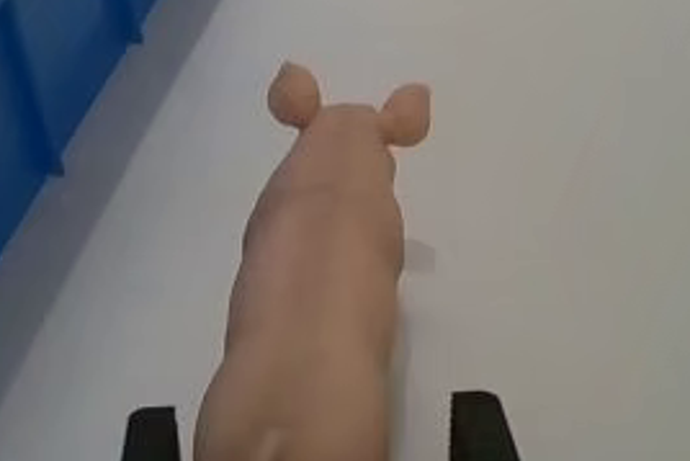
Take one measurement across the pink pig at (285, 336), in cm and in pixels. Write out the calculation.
True size ≈ 2.7 cm
Edges: (227, 328), (395, 351)
Size in the image = √((395 − 227)² + (351 − 328)²) = 170 px
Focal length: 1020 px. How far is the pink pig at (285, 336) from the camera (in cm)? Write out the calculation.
Distance from the camera = focal length × true size / size in the image = 1020 × 2.7 / 170 = 16.2 cm
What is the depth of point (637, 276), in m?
0.221
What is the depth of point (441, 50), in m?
0.268
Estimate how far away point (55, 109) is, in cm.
23.0
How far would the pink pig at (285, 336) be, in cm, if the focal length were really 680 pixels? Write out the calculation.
Distance from the camera = focal length × true size / size in the image = 680 × 2.7 / 170 = 10.8 cm
